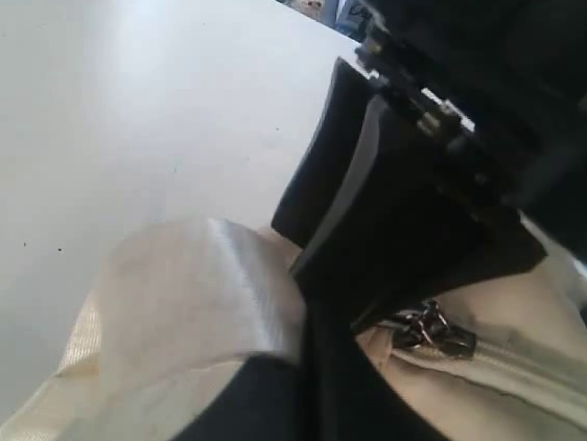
<question>Which sits further from the lens, the spot at (146, 141) or the spot at (168, 1)?</question>
<answer>The spot at (168, 1).</answer>
<question>Can you estimate how far the spot at (228, 122) is from the spot at (168, 1)? No need to be exact.</question>
<answer>19 cm.</answer>
<question>Distance of the spot at (342, 357) from the lens? No need to be exact.</question>
<answer>9 cm.</answer>
<question>I'd like the distance from the camera to the spot at (59, 17). No need to be exact.</question>
<answer>52 cm.</answer>
<question>How far from the camera would you say the spot at (171, 143) is? No need to be exact.</question>
<answer>46 cm.</answer>
<question>From this vantage point, how far off is the spot at (177, 142)? No need to be exact.</question>
<answer>46 cm.</answer>
<question>The spot at (228, 122) — depth? No need to be exact.</question>
<answer>49 cm.</answer>
<question>Compute the norm of the vector from the spot at (59, 17) to the spot at (177, 142). No need to be exact.</question>
<answer>20 cm.</answer>
